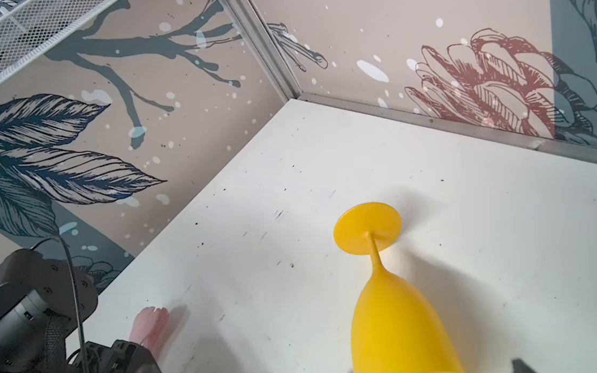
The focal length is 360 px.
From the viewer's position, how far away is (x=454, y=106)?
491 millimetres

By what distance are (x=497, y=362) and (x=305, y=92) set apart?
2.063ft

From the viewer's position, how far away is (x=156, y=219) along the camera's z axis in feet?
2.499

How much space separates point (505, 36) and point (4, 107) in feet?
2.316

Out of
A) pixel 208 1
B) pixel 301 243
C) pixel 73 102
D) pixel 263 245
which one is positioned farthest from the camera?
pixel 208 1

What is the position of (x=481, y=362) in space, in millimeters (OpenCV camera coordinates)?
(152, 136, 288)

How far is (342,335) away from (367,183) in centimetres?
19.6

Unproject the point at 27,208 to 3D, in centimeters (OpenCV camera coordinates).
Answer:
(-44.2, 3.3, 64.6)

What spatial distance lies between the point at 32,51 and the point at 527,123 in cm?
67.3

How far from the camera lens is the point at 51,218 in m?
0.666

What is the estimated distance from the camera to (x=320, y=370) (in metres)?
0.362

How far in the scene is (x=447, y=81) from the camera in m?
0.472

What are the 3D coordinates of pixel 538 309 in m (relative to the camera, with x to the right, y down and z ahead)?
(0.203, 0.097, 0.286)

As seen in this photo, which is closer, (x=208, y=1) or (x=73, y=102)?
(x=73, y=102)

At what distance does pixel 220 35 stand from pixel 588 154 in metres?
0.643

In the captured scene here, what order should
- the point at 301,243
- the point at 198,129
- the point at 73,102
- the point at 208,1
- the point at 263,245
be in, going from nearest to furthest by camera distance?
the point at 301,243 < the point at 263,245 < the point at 73,102 < the point at 208,1 < the point at 198,129

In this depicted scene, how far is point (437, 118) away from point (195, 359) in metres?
0.455

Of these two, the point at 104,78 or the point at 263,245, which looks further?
the point at 104,78

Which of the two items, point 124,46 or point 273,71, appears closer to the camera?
point 124,46

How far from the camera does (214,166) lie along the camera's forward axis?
0.796 meters

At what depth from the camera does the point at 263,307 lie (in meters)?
0.452

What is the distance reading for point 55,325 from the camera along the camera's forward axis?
30.1 cm

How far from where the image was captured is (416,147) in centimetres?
48.4
